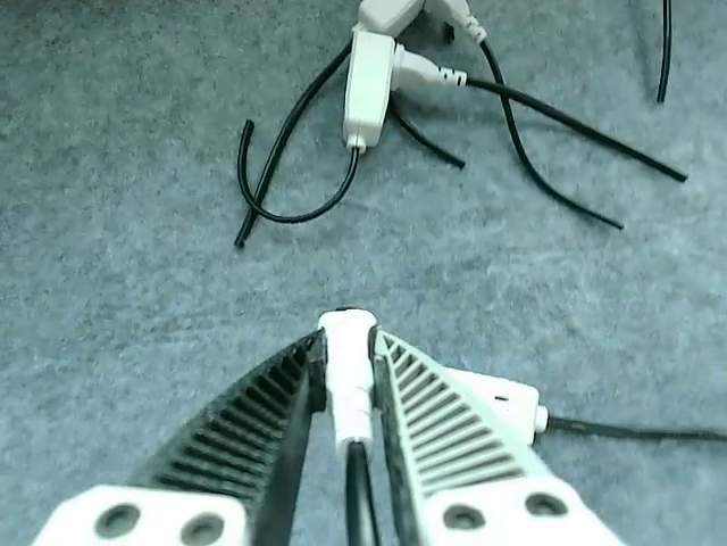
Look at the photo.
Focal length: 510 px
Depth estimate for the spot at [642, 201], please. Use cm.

Depth: 26.9 centimeters.

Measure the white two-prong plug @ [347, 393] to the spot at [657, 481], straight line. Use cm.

They're about 20.2 centimeters apart.

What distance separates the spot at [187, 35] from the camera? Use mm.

Its depth is about 285 millimeters.

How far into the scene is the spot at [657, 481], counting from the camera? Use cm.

Looks like 24.3 centimeters.

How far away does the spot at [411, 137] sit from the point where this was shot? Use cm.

It's roughly 27.5 centimeters from the lens.

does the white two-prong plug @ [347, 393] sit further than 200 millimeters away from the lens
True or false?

false

